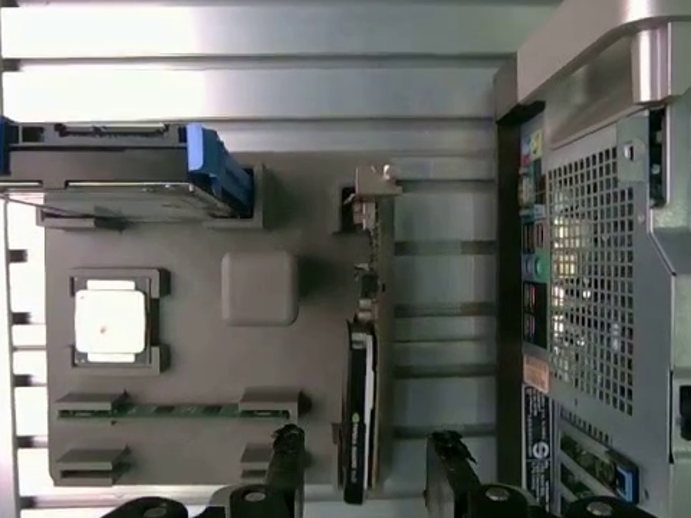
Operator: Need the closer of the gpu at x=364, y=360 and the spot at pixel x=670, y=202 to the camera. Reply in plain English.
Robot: It's the spot at pixel x=670, y=202.
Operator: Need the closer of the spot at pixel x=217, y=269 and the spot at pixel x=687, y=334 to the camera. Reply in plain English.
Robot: It's the spot at pixel x=687, y=334.
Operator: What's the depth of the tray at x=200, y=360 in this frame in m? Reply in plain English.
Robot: 0.354 metres.
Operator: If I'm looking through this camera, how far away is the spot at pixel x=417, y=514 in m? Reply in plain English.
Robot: 0.365 metres, roughly.
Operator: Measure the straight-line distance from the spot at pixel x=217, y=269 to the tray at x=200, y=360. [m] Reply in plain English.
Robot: Somewhere around 0.058 metres.
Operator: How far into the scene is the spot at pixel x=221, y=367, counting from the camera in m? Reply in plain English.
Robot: It's roughly 0.354 metres from the lens.
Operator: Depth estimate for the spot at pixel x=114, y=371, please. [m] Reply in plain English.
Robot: Looks like 0.339 metres.
